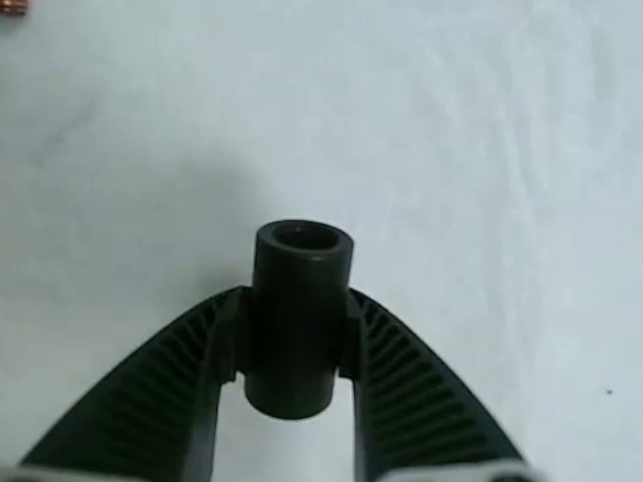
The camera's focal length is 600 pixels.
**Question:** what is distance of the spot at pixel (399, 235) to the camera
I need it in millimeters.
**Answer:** About 148 mm from the camera.

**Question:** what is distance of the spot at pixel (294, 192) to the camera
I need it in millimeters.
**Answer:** About 147 mm from the camera.

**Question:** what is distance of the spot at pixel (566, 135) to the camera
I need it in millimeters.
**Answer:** About 145 mm from the camera.

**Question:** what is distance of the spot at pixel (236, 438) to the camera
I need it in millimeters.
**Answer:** About 158 mm from the camera.

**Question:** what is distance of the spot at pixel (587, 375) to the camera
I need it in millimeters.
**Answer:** About 156 mm from the camera.

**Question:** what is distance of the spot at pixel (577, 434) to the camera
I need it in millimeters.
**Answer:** About 158 mm from the camera.

